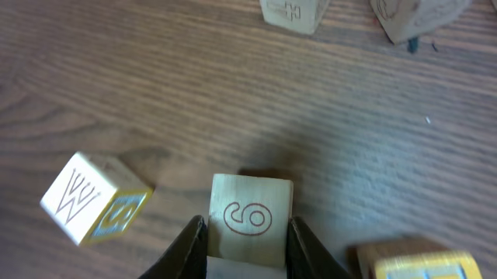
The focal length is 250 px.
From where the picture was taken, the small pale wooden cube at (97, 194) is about 4 inches away.
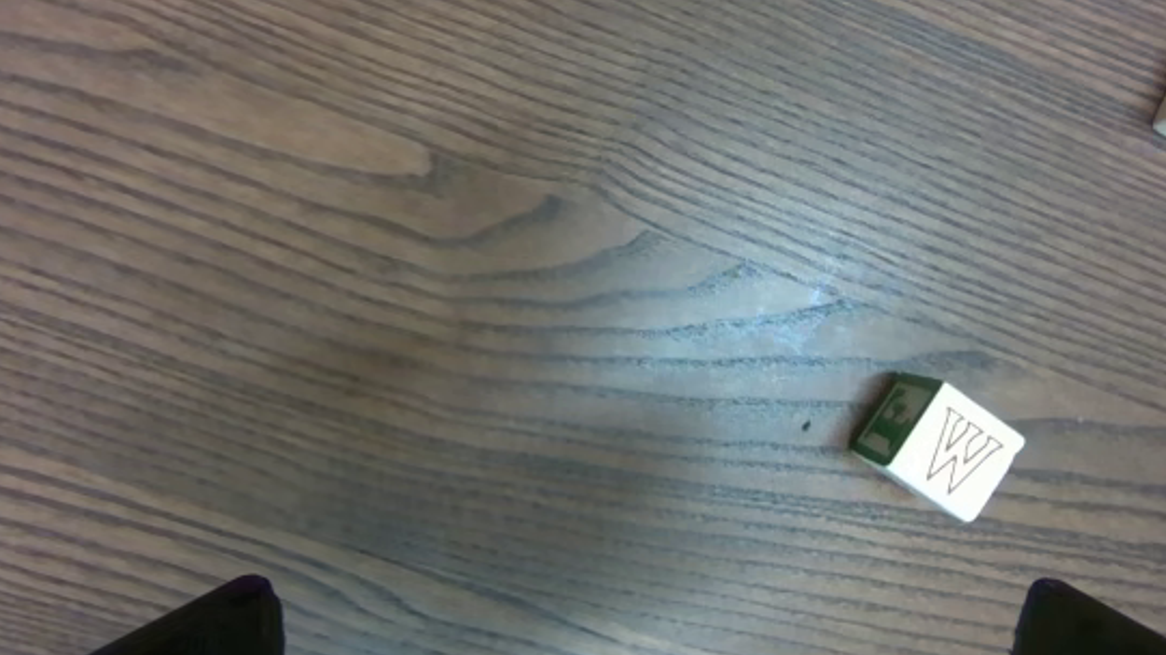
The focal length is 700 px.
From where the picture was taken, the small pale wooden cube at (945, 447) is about 8 inches away.
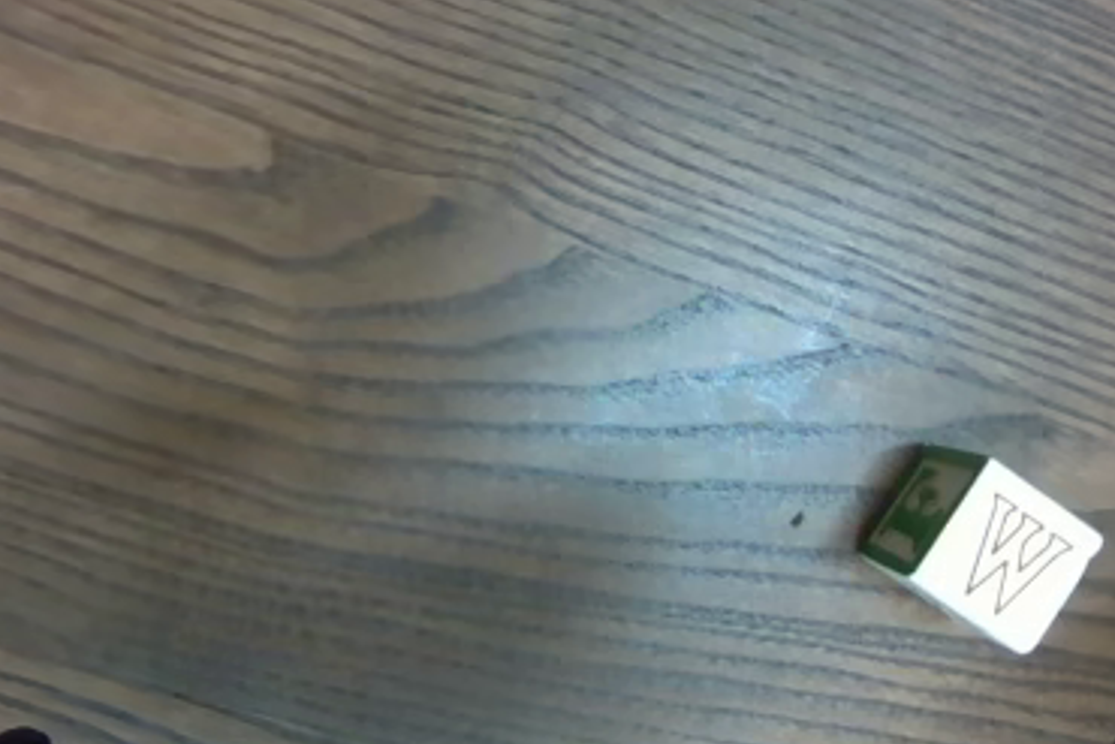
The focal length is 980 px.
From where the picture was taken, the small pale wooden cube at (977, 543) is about 8 inches away.
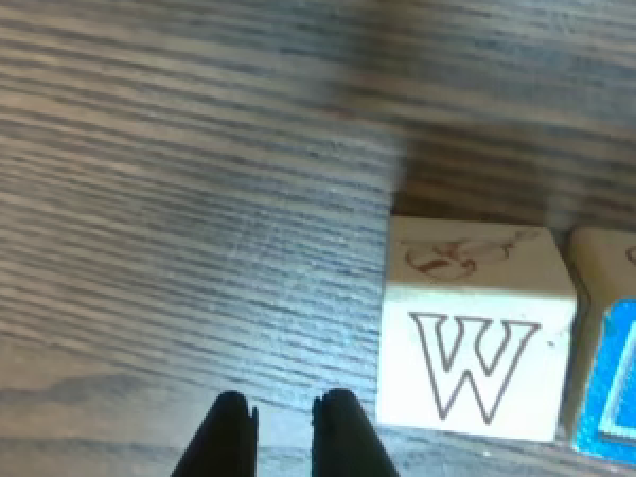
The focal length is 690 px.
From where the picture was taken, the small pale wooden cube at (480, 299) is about 4 inches away.
